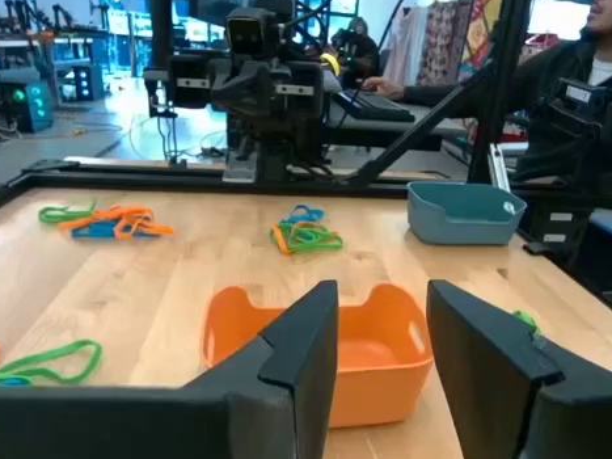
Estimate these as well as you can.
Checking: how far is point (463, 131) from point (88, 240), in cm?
They're about 81.5 cm apart.
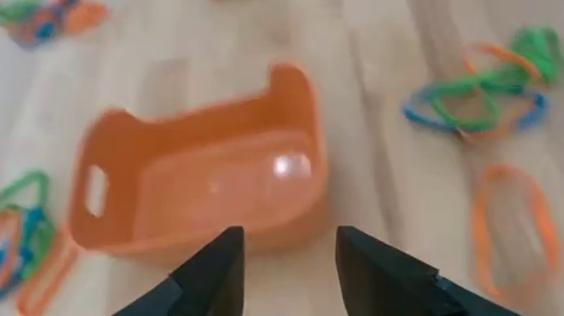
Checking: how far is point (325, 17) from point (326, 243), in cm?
They're about 19.1 cm apart.
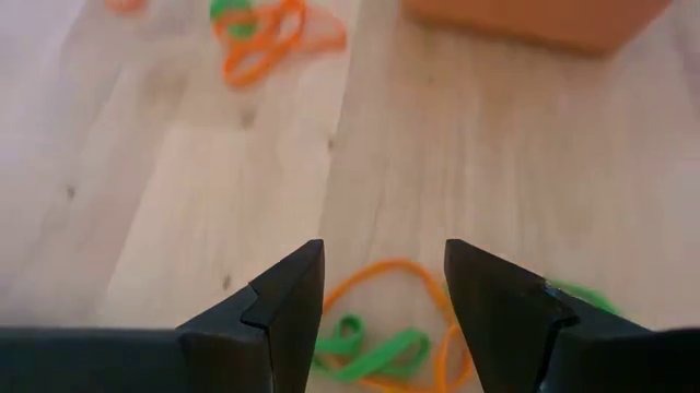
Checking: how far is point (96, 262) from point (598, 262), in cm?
They're about 23.2 cm apart.
